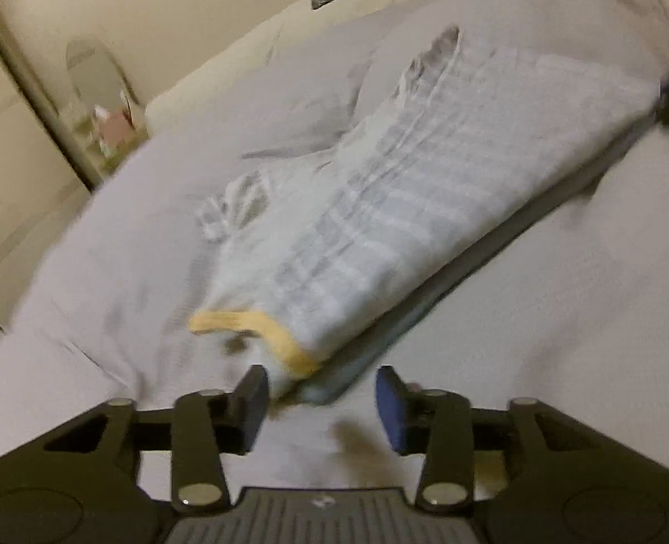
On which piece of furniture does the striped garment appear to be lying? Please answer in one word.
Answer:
Bed
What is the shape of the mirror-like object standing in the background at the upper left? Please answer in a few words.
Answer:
Rounded, like an oval
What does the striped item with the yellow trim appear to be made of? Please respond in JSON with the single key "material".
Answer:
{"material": "fabric"}
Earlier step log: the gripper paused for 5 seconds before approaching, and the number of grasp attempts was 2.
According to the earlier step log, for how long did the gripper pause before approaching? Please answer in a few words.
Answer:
5 seconds
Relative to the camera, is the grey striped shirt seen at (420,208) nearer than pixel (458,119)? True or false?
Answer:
true
